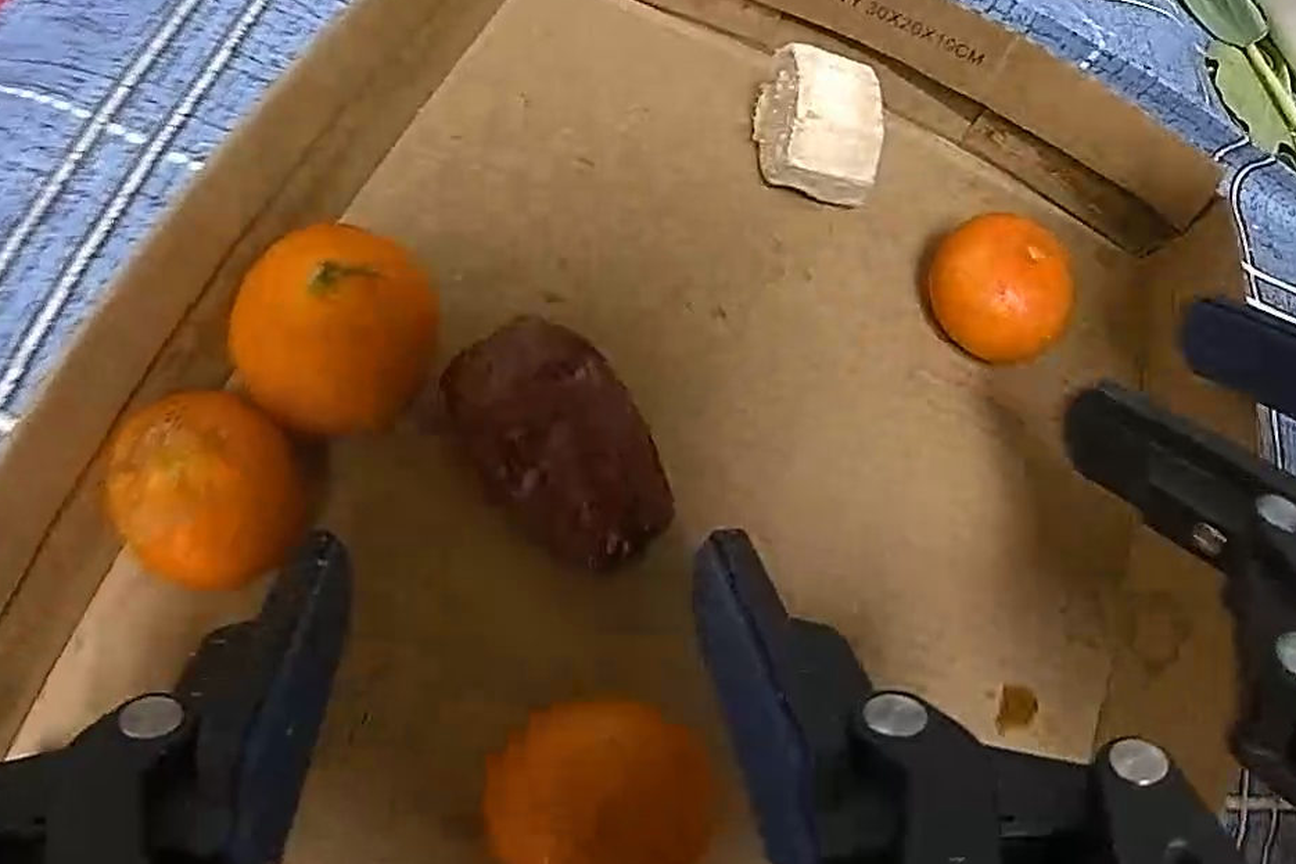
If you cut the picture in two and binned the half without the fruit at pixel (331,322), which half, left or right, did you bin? Right
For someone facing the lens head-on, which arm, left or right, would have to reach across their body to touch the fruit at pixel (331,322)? Left
